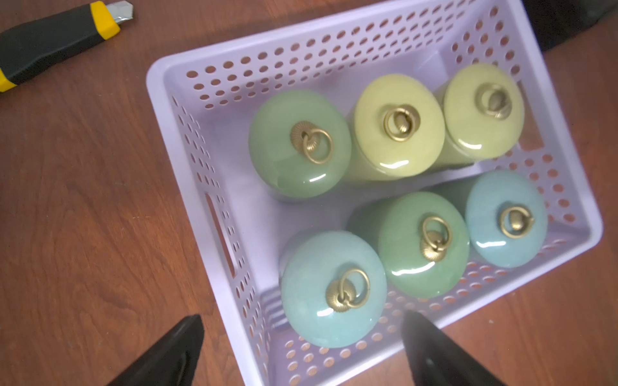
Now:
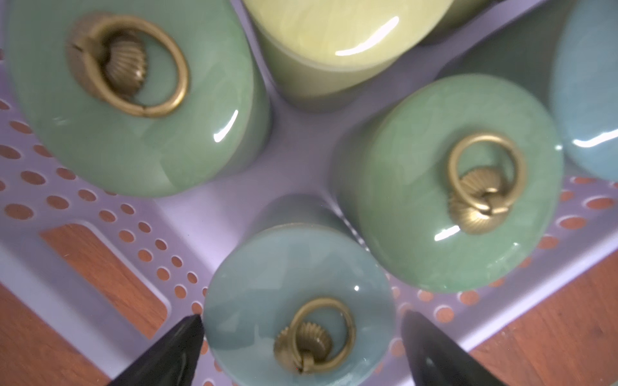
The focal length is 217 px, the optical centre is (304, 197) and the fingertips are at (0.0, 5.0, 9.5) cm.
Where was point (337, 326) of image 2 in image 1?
[360, 285]
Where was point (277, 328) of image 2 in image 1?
[331, 279]
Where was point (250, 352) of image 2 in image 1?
[313, 289]
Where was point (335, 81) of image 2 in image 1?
[375, 175]
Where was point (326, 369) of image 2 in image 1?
[354, 308]
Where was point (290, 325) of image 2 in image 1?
[339, 278]
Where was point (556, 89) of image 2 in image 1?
[468, 213]
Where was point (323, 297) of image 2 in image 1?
[357, 268]
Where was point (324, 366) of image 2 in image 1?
[354, 306]
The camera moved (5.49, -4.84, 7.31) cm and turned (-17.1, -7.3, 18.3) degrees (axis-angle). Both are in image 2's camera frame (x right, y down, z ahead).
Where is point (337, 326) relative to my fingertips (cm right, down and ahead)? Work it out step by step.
In image 1: (360, 285)
Lens distortion: small
With the camera's turn undone = (360, 285) rotated by (17.1, 7.3, -18.3) degrees = (401, 194)
Shift in y = 194 - 326 = -132 px
Pixels from centre = 194 - 197 = -3 px
Depth = (focal length · move down - pixels from centre · move ahead) / shift = (217 · (-4.84) - (-3) · 7.31) / (-132) = (-1050.28 - (-21.93)) / (-132) = -1028.35 / (-132) = 7.8 cm
Right of the camera ≈ 1.2 cm
Down from the camera ≈ 4.3 cm
Offset = (right, down, depth) - fingertips = (1.2, 4.3, 7.8) - (0.0, 5.0, 9.5) = (1.2, -0.7, -1.7) cm
Between the fingers? maybe
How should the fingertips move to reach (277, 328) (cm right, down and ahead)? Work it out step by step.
In image 1: (331, 279)
Lens distortion: small
With the camera's turn undone = (331, 279) rotated by (17.1, 7.3, -18.3) degrees = (371, 197)
Shift in y = 197 - 328 = -131 px
Pixels from centre = 197 - 197 = 0 px
Depth = (focal length · move down - pixels from centre · move ahead) / shift = (217 · (-4.84) - 0 · 7.31) / (-131) = (-1050.28 - 0) / (-131) = -1050.28 / (-131) = 8.0 cm
Right of the camera ≈ -1.0 cm
Down from the camera ≈ 4.5 cm
Offset = (right, down, depth) - fingertips = (-1.0, 4.5, 8.0) - (0.0, 5.0, 9.5) = (-1.0, -0.5, -1.5) cm
Between the fingers? maybe
